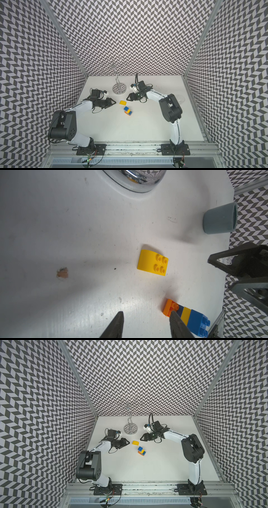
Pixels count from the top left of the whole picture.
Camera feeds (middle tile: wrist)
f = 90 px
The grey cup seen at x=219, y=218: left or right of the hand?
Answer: right
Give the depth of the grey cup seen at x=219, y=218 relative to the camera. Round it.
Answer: roughly 11 inches
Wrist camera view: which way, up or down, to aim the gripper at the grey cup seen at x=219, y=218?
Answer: up
